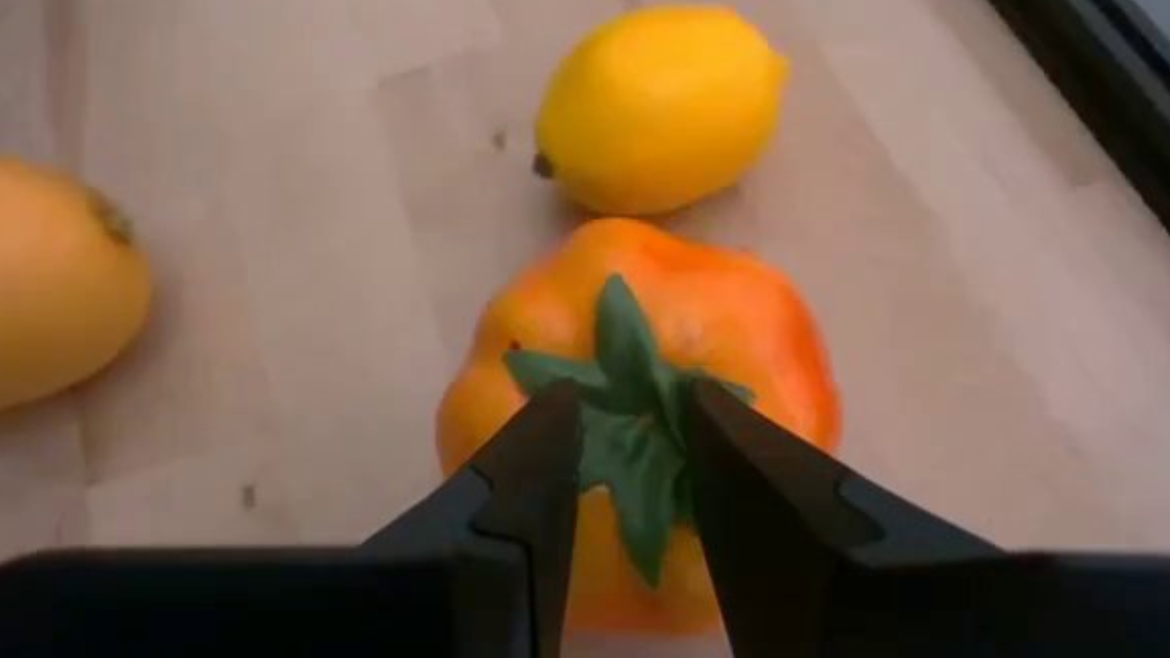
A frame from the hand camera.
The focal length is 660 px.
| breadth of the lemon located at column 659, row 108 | 2.3 inches |
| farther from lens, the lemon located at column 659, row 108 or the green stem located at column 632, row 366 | the lemon |
